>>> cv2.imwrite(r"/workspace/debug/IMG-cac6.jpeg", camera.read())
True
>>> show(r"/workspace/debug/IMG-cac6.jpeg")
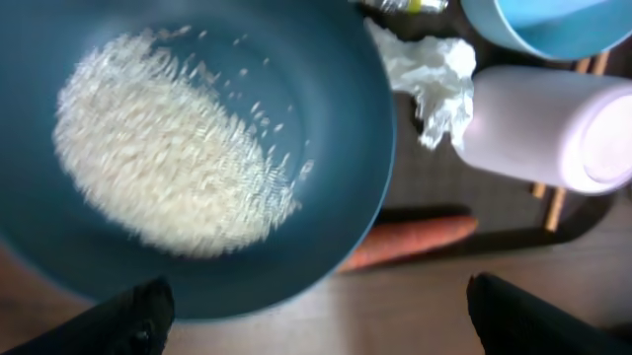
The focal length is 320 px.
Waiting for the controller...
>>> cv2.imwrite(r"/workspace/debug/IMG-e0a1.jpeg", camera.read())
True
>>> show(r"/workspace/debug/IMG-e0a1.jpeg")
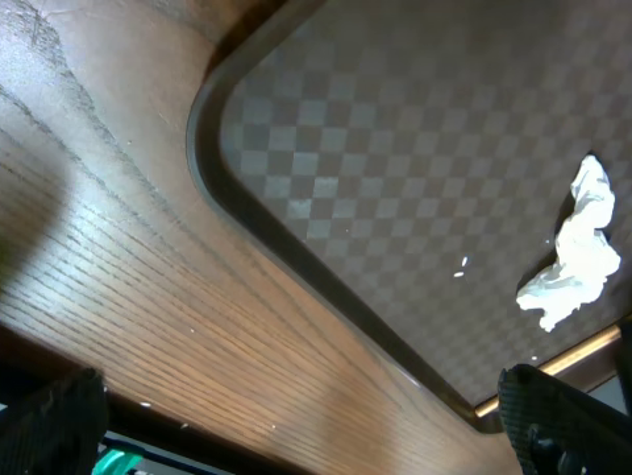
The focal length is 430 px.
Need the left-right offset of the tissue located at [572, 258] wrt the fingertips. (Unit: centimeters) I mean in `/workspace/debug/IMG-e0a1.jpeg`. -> right by 17.8 cm
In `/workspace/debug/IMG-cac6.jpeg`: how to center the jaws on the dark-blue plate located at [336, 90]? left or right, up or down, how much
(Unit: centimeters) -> right by 1.1 cm and up by 3.6 cm
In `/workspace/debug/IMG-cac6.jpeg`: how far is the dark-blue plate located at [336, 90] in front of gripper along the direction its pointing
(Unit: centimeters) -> 12.3 cm
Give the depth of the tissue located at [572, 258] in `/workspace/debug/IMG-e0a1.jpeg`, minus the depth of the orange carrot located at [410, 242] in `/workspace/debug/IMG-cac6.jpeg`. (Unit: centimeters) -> 4.6 cm
